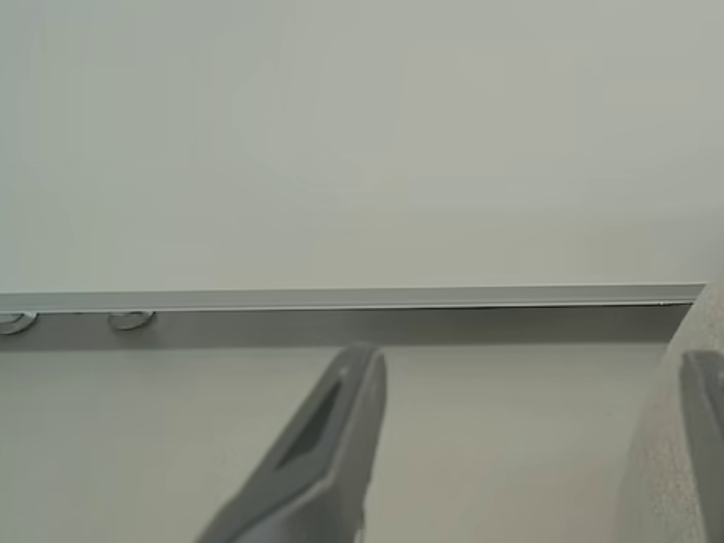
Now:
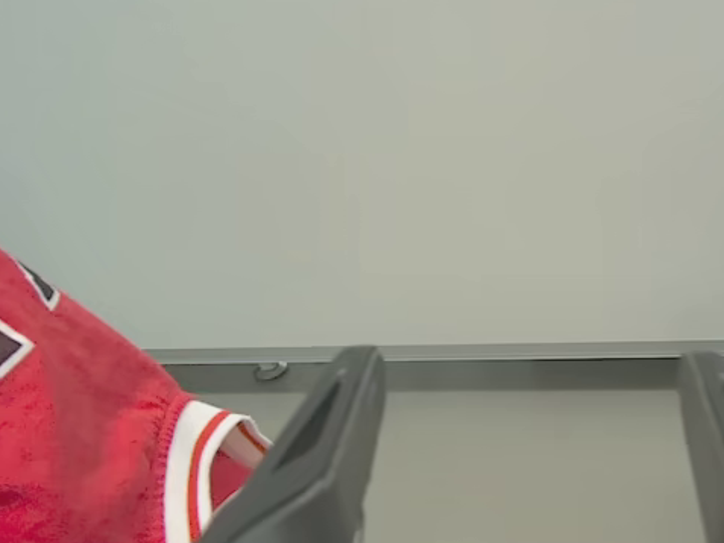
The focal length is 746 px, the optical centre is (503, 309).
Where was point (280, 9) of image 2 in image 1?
out of view
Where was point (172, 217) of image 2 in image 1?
out of view
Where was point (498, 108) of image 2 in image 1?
out of view
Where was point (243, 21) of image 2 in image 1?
out of view
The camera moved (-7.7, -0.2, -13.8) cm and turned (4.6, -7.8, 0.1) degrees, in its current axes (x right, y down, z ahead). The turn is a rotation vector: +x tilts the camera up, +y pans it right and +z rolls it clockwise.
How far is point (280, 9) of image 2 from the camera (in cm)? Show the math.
In image 1: out of view, so can't triangulate
Depth by eye ≈ 55.2 cm
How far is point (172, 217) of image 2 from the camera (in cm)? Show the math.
In image 1: out of view, so can't triangulate
Depth by eye ≈ 66.9 cm
